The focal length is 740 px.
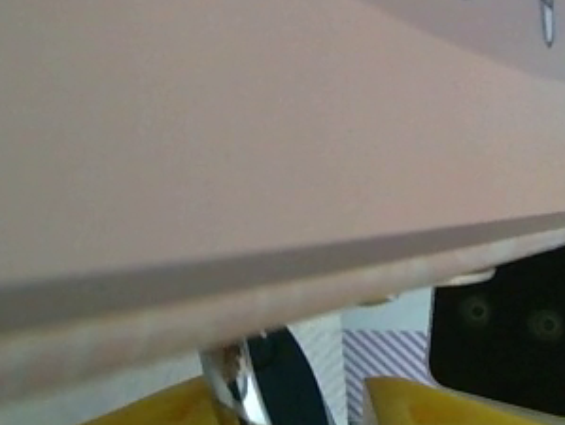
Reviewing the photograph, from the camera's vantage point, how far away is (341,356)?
0.590m

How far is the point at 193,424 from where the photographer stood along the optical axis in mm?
79

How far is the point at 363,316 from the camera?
65.9 cm

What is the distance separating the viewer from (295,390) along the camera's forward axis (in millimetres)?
71

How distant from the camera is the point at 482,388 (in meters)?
0.189

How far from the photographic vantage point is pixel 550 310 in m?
0.181

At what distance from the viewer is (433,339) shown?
197 millimetres

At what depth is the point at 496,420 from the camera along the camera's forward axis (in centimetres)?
7.7
